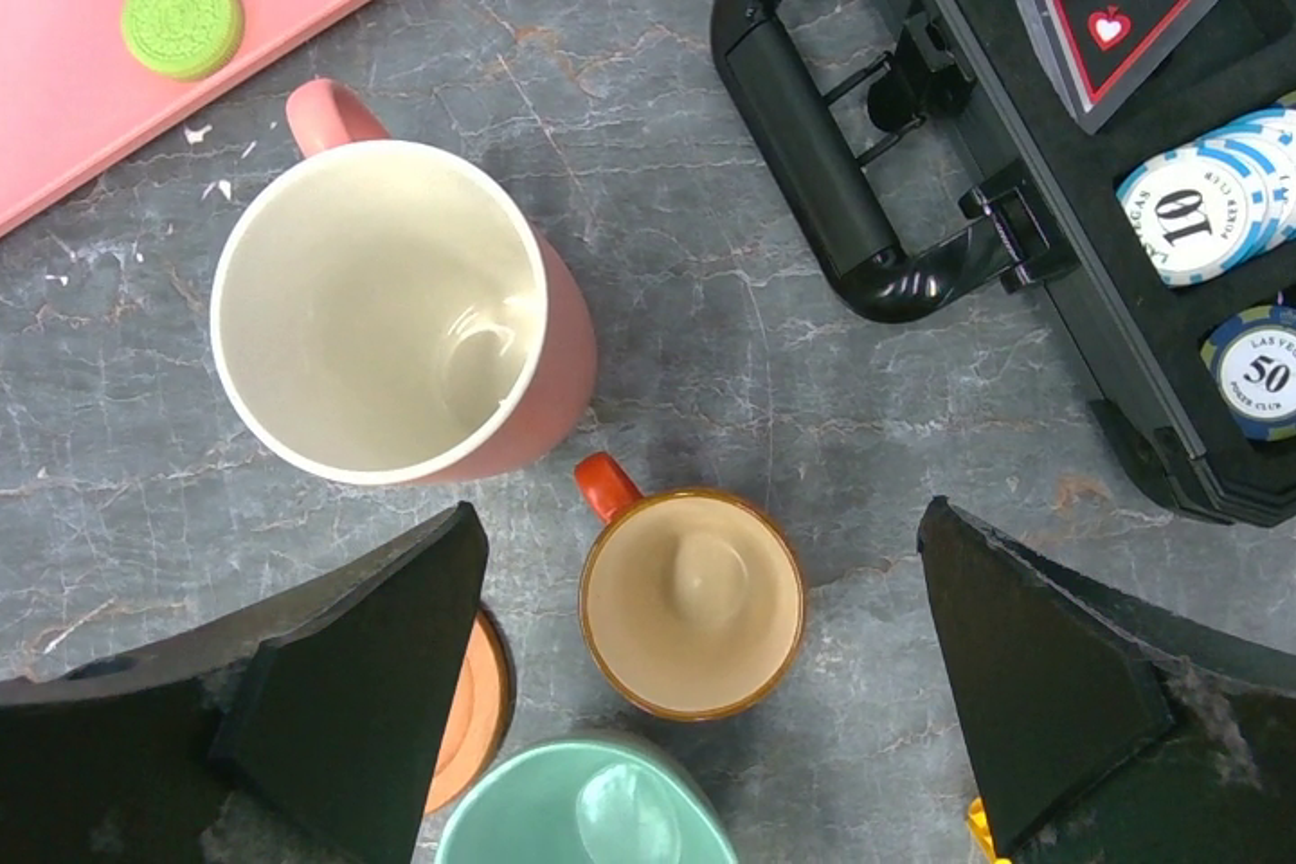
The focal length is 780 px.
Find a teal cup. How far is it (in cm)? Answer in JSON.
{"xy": [587, 800], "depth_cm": 26.7}
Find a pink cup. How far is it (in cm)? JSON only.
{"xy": [402, 341], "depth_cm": 25.0}
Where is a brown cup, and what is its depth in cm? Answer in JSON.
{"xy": [693, 603], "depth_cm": 26.8}
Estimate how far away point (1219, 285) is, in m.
0.222
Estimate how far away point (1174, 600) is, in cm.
26.3
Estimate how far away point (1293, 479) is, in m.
0.214
